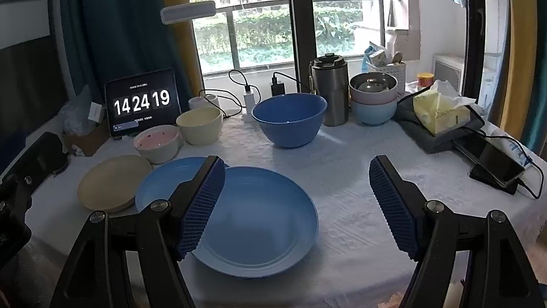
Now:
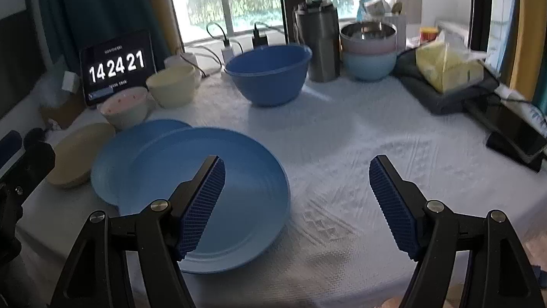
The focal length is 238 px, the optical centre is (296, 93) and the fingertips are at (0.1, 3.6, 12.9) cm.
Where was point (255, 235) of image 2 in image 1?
[294, 249]
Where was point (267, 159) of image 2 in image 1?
[297, 191]
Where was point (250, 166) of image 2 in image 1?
[283, 198]
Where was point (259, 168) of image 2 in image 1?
[291, 198]
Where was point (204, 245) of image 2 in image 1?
[248, 257]
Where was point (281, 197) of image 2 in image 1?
[311, 220]
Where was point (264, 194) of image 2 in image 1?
[297, 218]
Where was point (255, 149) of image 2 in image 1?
[287, 185]
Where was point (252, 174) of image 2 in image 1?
[285, 204]
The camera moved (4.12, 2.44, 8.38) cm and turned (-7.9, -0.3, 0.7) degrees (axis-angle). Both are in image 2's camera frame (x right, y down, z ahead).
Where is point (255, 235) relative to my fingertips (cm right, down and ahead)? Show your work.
In image 1: (294, 249)
Lens distortion: too large to triangulate
Depth: about 19.9 cm
Right of the camera: about -4.0 cm
Down from the camera: about 13.8 cm
From the fingertips = (right, down, depth) - fingertips = (-4.0, 13.8, 19.9) - (0.1, 3.6, 12.9) = (-4.1, 10.2, 7.0) cm
Between the fingers? no
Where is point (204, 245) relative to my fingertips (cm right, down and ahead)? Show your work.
In image 1: (248, 257)
Lens distortion: too large to triangulate
Depth: about 19.0 cm
Right of the camera: about -9.3 cm
Down from the camera: about 15.3 cm
From the fingertips = (right, down, depth) - fingertips = (-9.3, 15.3, 19.0) - (0.1, 3.6, 12.9) = (-9.4, 11.7, 6.1) cm
Between the fingers? no
